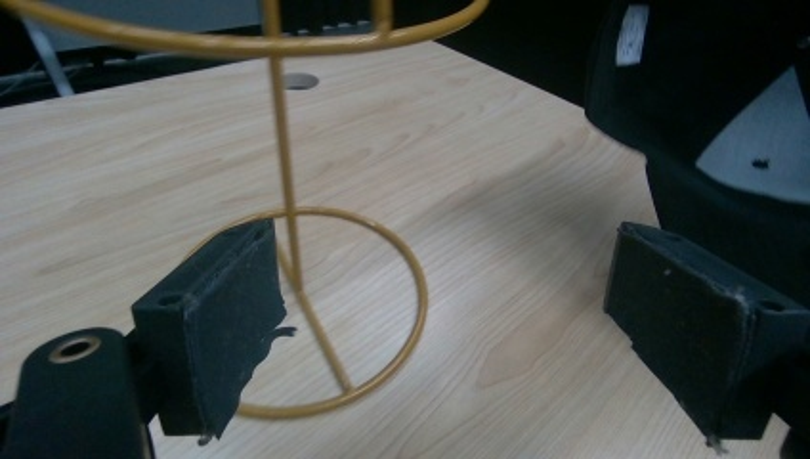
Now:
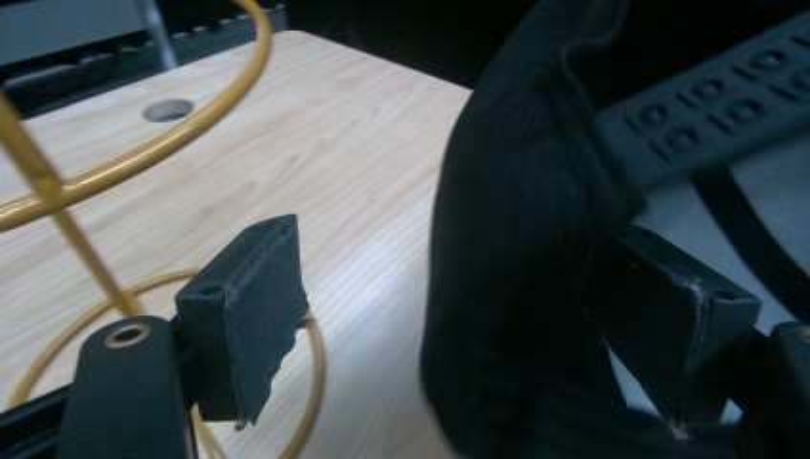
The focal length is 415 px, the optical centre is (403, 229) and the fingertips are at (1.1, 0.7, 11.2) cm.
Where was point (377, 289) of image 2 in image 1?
[477, 253]
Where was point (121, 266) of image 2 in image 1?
[255, 196]
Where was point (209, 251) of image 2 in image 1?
[330, 196]
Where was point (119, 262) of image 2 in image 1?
[253, 192]
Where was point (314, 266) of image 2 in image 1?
[420, 224]
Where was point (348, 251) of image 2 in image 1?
[452, 217]
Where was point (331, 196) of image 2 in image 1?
[438, 170]
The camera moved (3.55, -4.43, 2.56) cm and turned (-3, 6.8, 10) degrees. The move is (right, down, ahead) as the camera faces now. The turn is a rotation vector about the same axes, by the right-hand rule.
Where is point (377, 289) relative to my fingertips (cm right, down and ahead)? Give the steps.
In image 1: (477, 253)
Lens distortion: small
Corrected for the turn = (477, 253) rotated by (3, -6.8, -10) degrees = (428, 222)
Parallax in y = 222 - 289 = -67 px
Pixels from centre = 222 - 229 = -7 px
Depth = (focal length * move down - pixels from centre * move ahead) / parallax = (415 * (-4.43) - (-7) * 2.56) / (-67) = (-1838.45 - (-17.92)) / (-67) = -1820.53 / (-67) = 27.2 cm
Right of the camera = (x - centre x) * depth / focal length = (377 - 403) * 27.2 / 415 = -1.7 cm
Down from the camera = (y - centre y) * depth / focal length = (289 - 229) * 27.2 / 415 = 3.9 cm
From the fingertips = (right, down, depth) - fingertips = (-1.7, 3.9, 27.2) - (1.1, 0.7, 11.2) = (-2.8, 3.2, 16.0) cm
If I closed now, would that point be between the fingertips? no
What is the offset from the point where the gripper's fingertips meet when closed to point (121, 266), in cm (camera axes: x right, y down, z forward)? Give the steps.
In image 1: (255, 196)
Lens distortion: small
Corrected for the turn = (255, 196) rotated by (3, -6.8, -10) degrees = (191, 204)
Parallax in x = 191 - 121 = 70 px
Pixels from centre = 191 - 403 = -212 px
Depth = (focal length * move right - pixels from centre * move ahead) / parallax = (415 * 3.55 - (-212) * 2.56) / 70 = (1473.25 - (-542.72)) / 70 = 2015.97 / 70 = 28.8 cm
Right of the camera ~ -19.8 cm
Down from the camera ~ 2.6 cm
From the fingertips = (right, down, depth) - fingertips = (-19.8, 2.6, 28.8) - (1.1, 0.7, 11.2) = (-20.9, 1.9, 17.6) cm
If I closed now, would that point be between the fingertips? no
